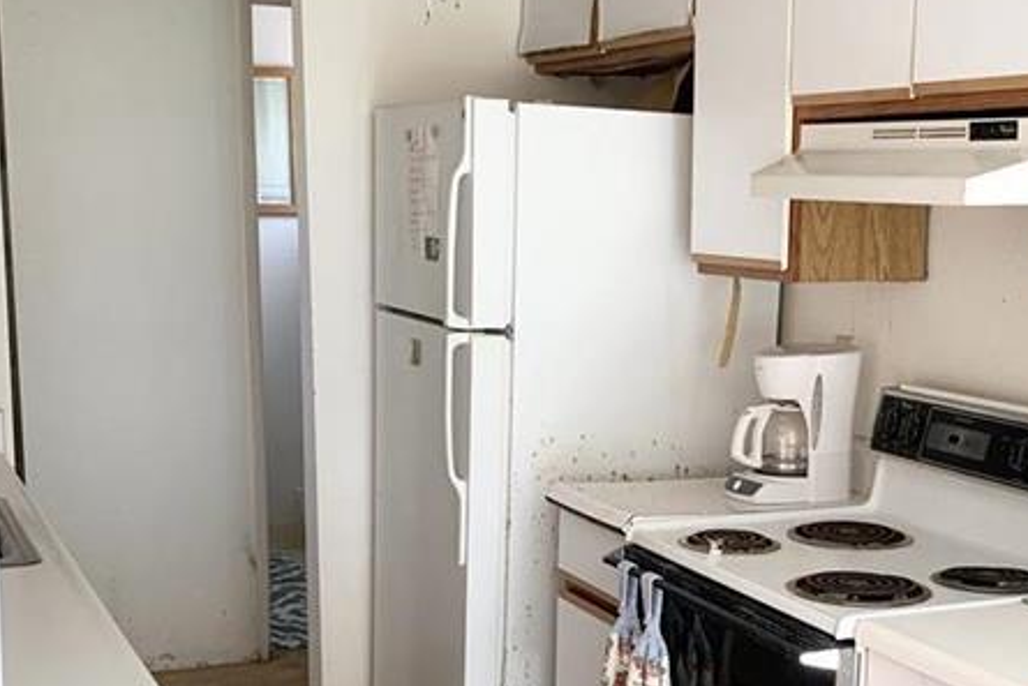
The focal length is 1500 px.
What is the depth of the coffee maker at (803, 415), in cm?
312.3
